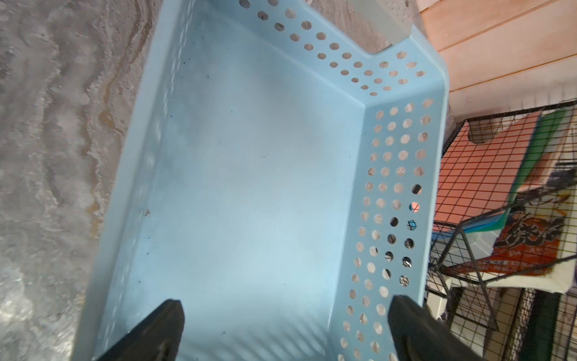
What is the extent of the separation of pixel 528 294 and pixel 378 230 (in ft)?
0.974

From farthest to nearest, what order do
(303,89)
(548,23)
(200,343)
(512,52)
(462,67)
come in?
(462,67)
(512,52)
(548,23)
(303,89)
(200,343)

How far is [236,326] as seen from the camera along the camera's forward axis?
0.594 feet

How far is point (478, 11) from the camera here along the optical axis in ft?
0.958

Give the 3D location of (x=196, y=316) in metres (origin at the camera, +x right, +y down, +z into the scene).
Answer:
(-0.069, 0.096, 0.165)

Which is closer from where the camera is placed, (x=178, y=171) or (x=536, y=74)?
(x=178, y=171)

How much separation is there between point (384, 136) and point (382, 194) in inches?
2.26

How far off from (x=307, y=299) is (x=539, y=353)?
1.041 feet

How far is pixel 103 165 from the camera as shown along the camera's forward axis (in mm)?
134

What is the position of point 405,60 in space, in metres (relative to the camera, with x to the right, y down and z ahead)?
(0.096, -0.092, 0.181)

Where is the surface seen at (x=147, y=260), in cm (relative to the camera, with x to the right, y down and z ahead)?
(-9.5, 5.1, 14.7)

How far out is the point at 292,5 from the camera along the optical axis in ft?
0.507

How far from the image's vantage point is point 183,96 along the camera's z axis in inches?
6.14

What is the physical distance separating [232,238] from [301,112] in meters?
0.124

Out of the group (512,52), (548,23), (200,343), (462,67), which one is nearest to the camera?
(200,343)

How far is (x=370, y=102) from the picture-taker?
0.801 ft

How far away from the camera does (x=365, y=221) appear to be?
9.00 inches

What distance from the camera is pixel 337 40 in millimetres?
175

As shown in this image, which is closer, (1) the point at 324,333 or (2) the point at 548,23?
(1) the point at 324,333

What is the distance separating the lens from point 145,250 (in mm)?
147

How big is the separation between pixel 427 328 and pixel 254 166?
0.148 m

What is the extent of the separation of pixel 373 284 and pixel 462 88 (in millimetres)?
343

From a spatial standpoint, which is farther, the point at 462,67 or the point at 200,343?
the point at 462,67
